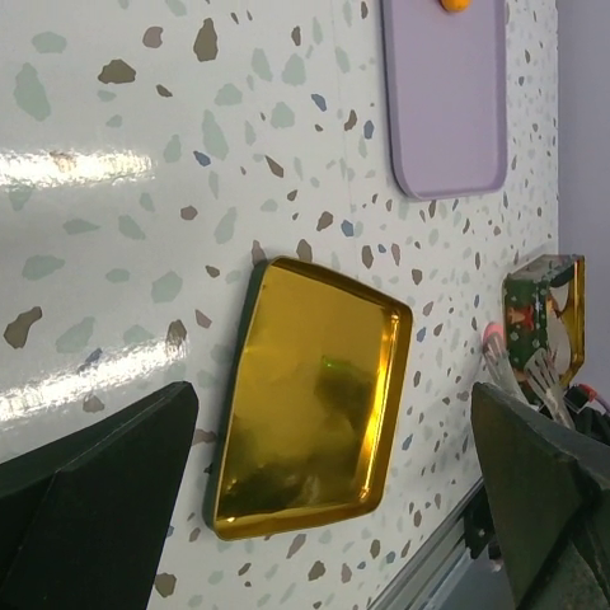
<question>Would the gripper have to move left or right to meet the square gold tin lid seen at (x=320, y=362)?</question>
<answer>left</answer>
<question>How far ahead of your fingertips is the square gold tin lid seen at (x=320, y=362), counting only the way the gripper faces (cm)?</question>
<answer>13.2</answer>
